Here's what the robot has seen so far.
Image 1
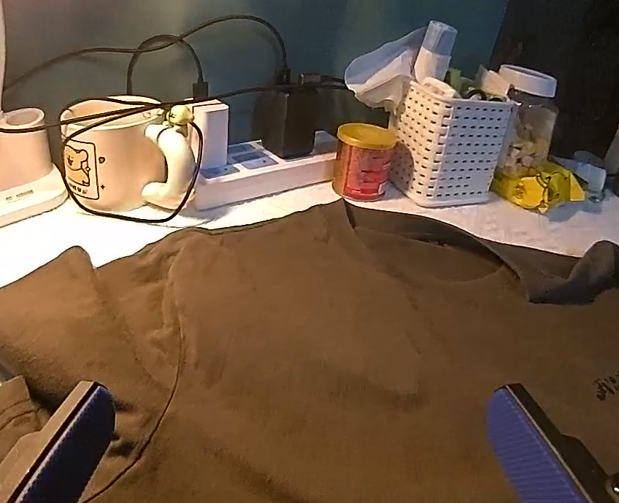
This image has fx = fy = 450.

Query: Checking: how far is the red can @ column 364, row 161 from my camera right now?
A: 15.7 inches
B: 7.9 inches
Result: A
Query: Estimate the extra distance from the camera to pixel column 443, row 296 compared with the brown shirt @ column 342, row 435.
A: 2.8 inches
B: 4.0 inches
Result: B
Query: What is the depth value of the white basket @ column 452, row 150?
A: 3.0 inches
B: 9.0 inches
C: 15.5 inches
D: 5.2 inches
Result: C
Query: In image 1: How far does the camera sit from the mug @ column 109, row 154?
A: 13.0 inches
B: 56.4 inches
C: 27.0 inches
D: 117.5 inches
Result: A
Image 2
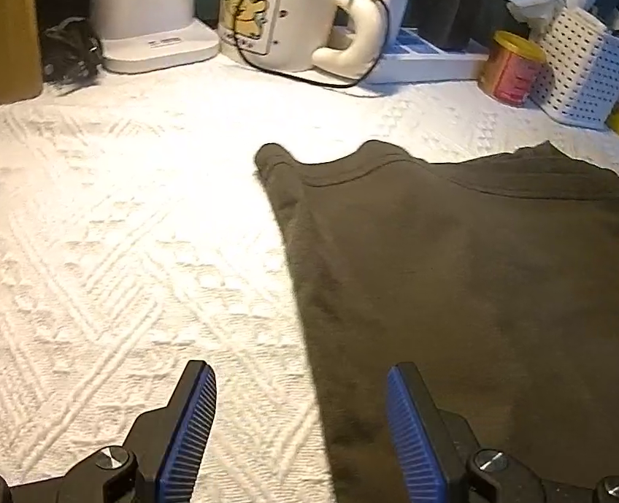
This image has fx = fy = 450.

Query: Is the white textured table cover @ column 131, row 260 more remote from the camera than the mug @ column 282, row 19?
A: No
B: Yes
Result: A
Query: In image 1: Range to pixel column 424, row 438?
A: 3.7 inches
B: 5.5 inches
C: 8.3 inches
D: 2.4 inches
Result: C
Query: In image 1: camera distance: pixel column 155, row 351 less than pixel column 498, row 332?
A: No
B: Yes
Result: B
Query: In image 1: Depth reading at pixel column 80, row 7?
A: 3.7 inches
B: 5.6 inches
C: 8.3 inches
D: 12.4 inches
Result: D
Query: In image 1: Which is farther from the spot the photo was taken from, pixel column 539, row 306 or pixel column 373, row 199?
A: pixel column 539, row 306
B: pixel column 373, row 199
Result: B
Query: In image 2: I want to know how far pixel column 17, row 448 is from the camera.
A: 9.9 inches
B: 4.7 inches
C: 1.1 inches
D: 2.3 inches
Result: B
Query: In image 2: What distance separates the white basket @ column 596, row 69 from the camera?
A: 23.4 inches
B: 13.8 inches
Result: B
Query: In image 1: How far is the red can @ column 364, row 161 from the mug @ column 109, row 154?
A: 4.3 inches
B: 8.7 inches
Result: B
